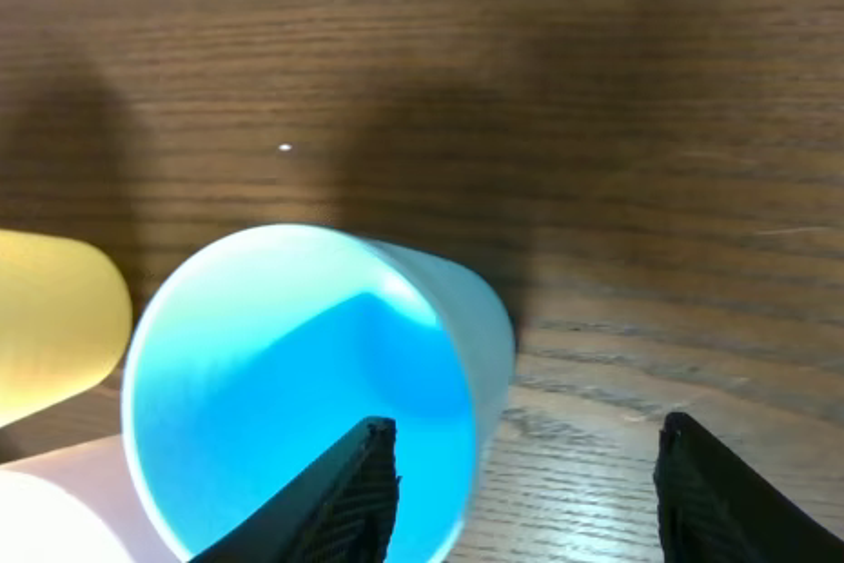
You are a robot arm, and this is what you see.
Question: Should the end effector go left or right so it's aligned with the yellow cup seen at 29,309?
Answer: Going by the photo, left.

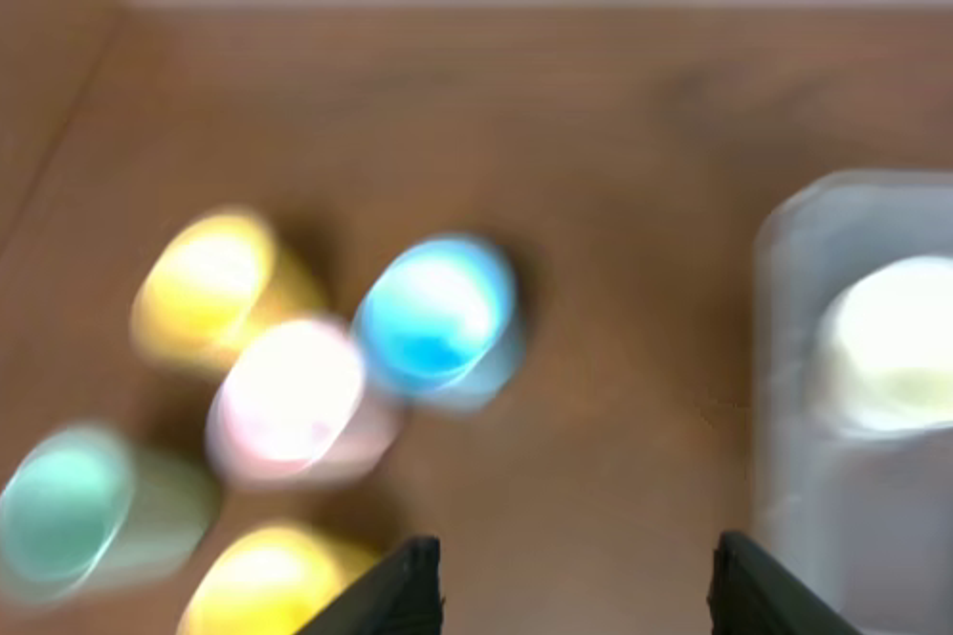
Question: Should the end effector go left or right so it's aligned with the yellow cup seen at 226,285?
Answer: Going by the photo, left.

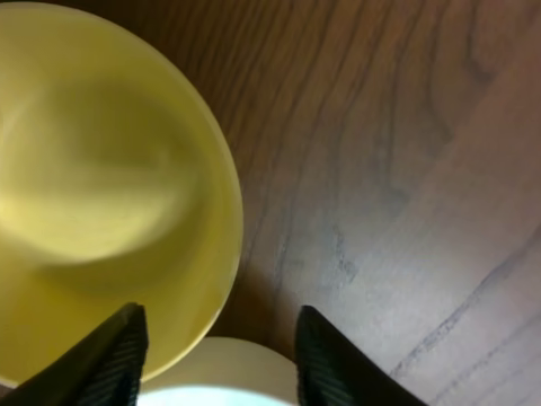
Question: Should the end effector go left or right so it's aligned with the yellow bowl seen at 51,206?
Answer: Going by the photo, left.

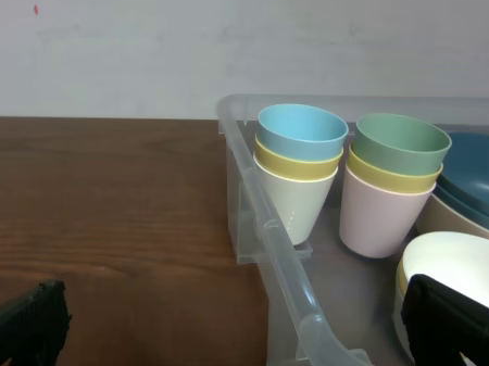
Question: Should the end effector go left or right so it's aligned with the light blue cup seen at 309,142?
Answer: Going by the photo, right.

